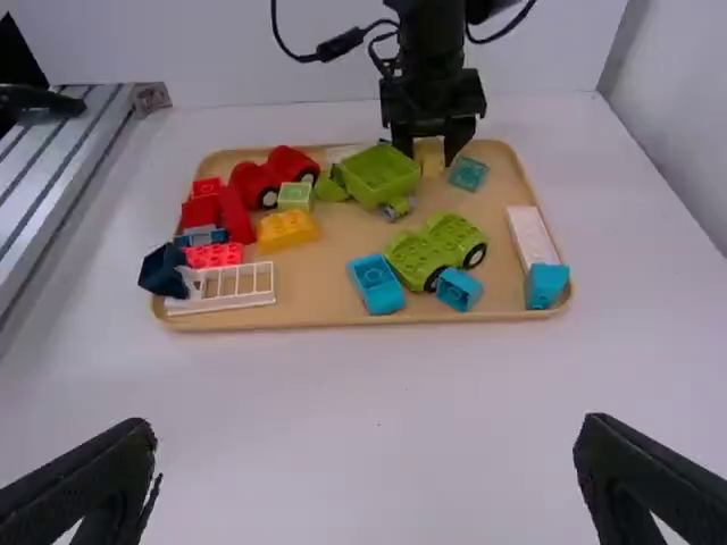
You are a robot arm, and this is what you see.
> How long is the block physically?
2 in.
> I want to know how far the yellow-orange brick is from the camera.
17 in.
